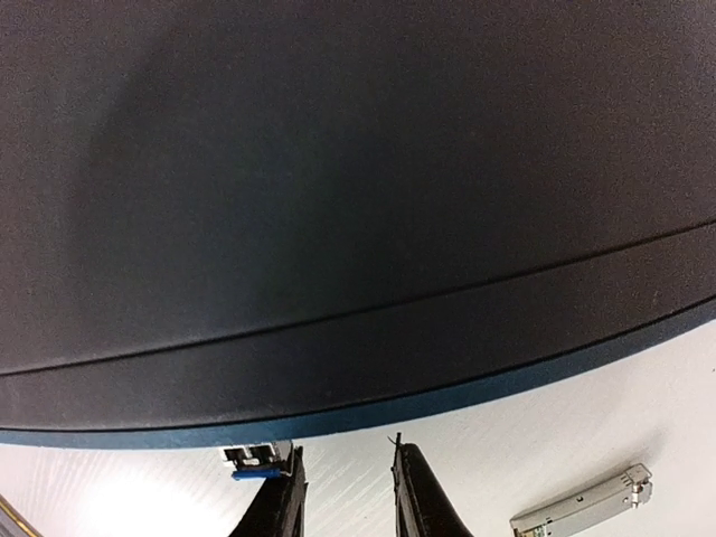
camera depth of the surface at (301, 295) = 6.0 centimeters
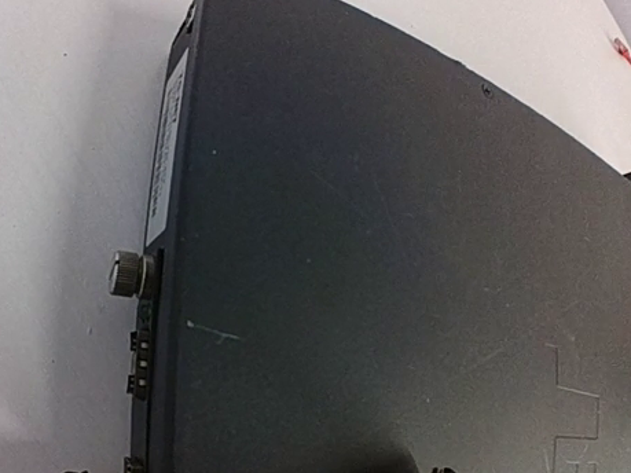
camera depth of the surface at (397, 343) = 10.2 centimeters
